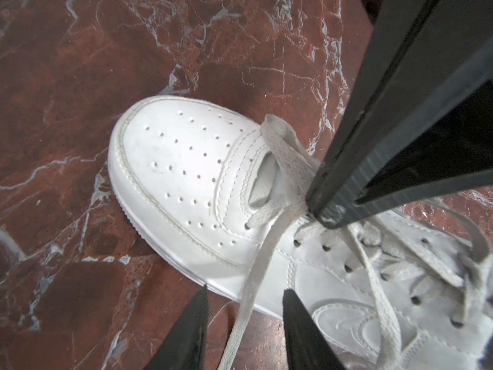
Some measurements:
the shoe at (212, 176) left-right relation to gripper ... left
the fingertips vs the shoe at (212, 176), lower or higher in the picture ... lower
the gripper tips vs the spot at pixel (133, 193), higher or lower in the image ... lower
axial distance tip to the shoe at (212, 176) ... 34 millimeters
